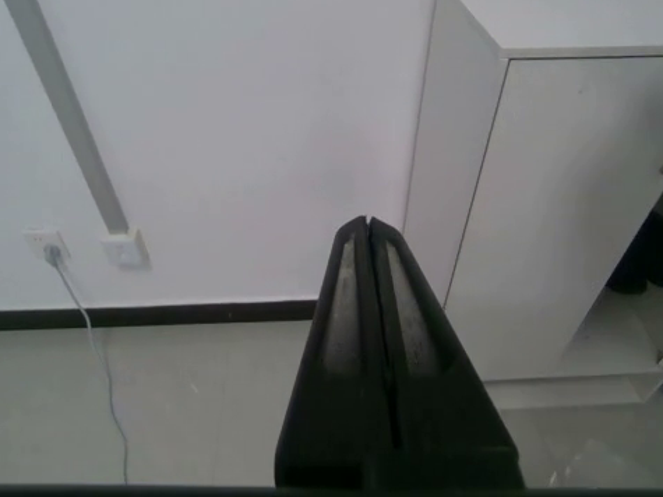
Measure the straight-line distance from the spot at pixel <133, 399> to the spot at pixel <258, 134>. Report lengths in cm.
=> 70.7 centimetres
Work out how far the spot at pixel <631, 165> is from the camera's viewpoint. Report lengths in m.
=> 0.575 metres
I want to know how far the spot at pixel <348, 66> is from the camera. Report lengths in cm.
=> 77.8 centimetres
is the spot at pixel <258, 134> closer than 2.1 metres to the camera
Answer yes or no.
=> yes
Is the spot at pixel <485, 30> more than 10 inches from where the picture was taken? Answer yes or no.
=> yes
